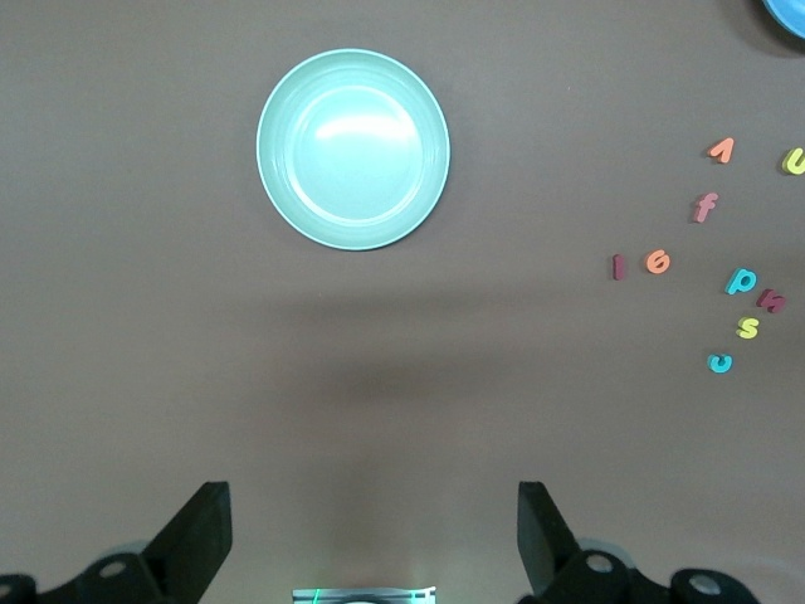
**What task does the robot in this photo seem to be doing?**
Possibly tabletop pick-and-place

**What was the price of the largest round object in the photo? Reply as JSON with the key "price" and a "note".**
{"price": null, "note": "The price can't be told from the photo."}

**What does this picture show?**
A view down onto a grey surface with a mint-green plate, scattered colourful letters on the right, part of a blue round object in the top right corner, and dark gripper fingers at the bottom.

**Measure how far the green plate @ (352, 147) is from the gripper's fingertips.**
about 42.2 centimetres

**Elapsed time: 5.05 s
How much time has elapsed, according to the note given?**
The elapsed time is 5.05 s.

